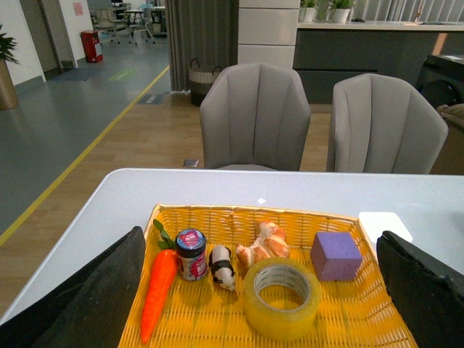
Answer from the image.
In the direction the fingers point, how far is the orange carrot @ (x=158, y=293) ahead of the jaws?

204 mm

Must the jaws be moved left so they line up with the orange carrot @ (x=158, y=293)? Write 1 for yes and 0 for no.

1

up/down in my cam frame to face the orange carrot @ (x=158, y=293)

down

